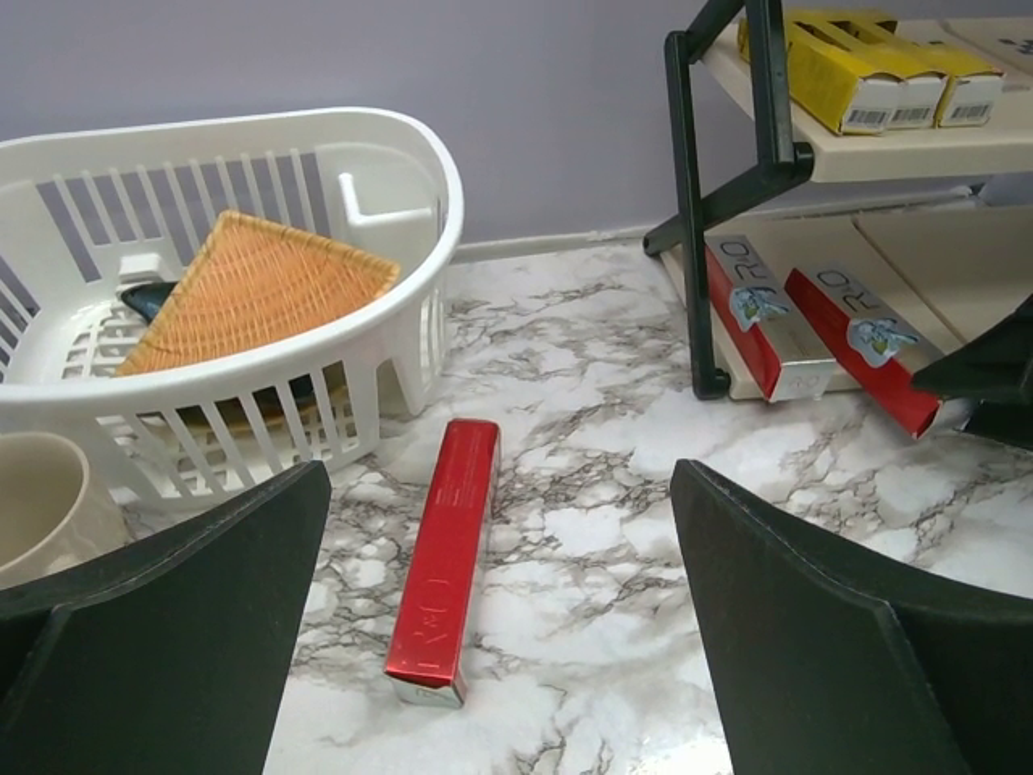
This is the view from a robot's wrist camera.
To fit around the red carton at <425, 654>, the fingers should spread 43 mm.
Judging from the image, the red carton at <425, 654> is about 189 mm long.
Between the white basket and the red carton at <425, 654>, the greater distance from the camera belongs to the white basket.
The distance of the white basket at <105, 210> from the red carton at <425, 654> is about 497 mm.
